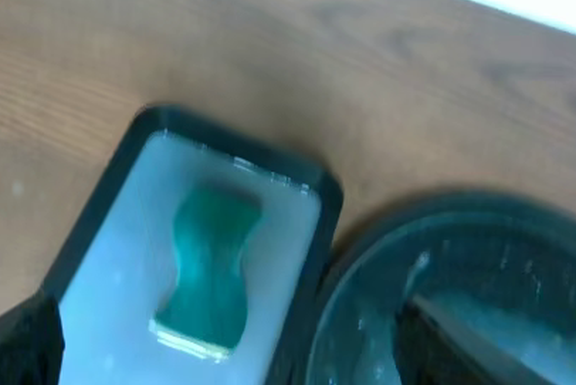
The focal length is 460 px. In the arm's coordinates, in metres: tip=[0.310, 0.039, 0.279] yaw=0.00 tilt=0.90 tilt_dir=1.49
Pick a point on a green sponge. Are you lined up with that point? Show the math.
Green sponge: pixel (199, 320)
Going straight down, the gripper lands at: (186, 357)
Gap right in the picture ≈ 0.008 m
Gap up in the picture ≈ 0.025 m
Picture right, in the arm's axes = (cos(yaw), sin(yaw)) = (cos(0.00), sin(0.00)) = (1.000, 0.000)
Picture up, in the arm's axes = (-sin(yaw), cos(yaw)) = (0.000, 1.000)
Move = gap right * picture right + gap up * picture up = 0.008 * (1.000, 0.000) + 0.025 * (0.000, 1.000) = (0.008, 0.025) m
Goal = tip + move = (0.310, 0.039) + (0.008, 0.025) = (0.318, 0.064) m
Distance to move = sqrt(0.008^2 + 0.025^2) = 0.026 m
Lined up (within 0.02 m)? 0.026 >= 0.02, so no
